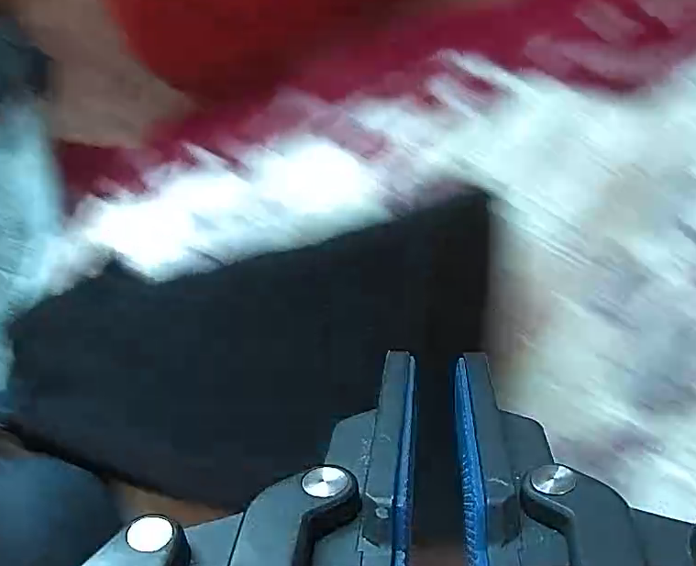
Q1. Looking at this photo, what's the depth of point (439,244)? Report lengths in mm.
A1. Maybe 197mm.

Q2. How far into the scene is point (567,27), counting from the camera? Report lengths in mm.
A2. The camera is 229mm from point (567,27).

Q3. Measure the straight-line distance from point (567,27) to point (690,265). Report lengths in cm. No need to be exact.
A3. 15cm

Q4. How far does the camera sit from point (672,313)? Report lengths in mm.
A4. Looks like 133mm.

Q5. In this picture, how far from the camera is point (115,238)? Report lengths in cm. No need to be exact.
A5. Around 48cm.

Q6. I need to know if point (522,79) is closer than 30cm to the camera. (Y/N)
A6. Y

